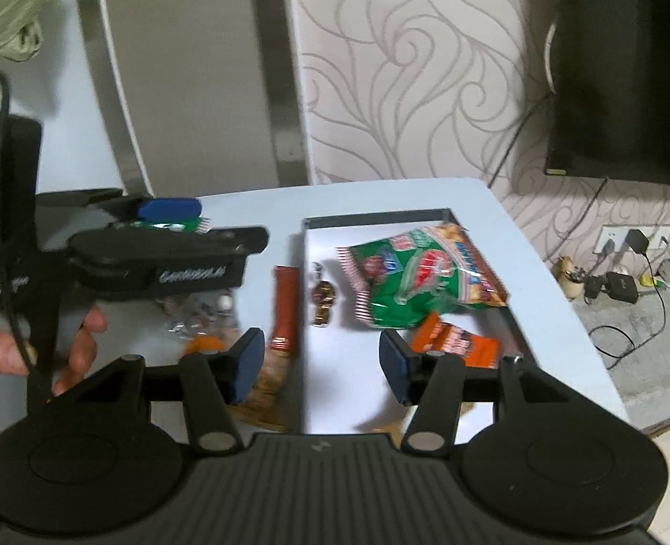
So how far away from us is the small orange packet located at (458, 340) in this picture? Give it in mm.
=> 270 millimeters
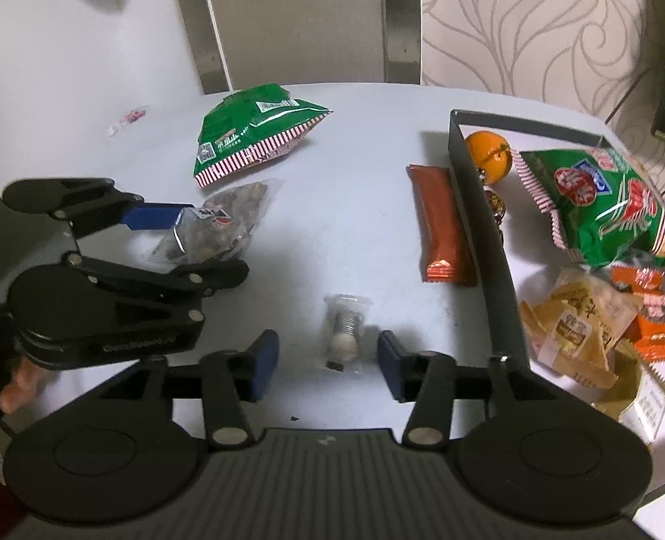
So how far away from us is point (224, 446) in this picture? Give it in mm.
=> 54 millimeters
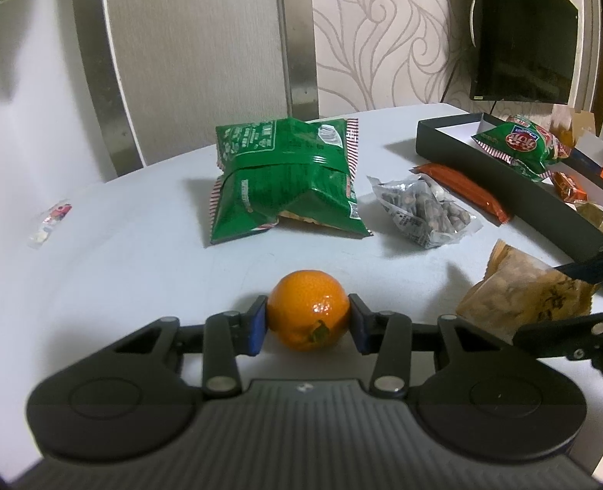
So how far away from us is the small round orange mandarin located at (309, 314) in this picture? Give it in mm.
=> 126 millimeters
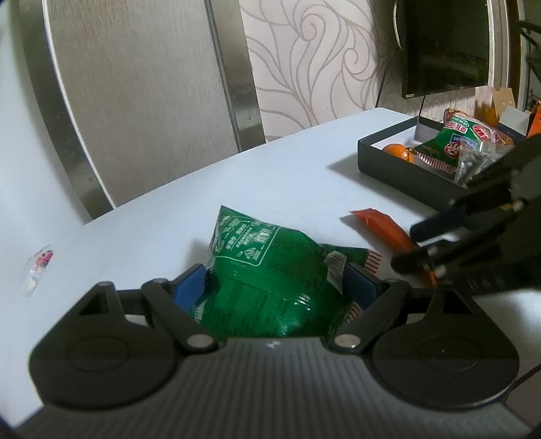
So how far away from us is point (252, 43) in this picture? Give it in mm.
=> 434 millimeters
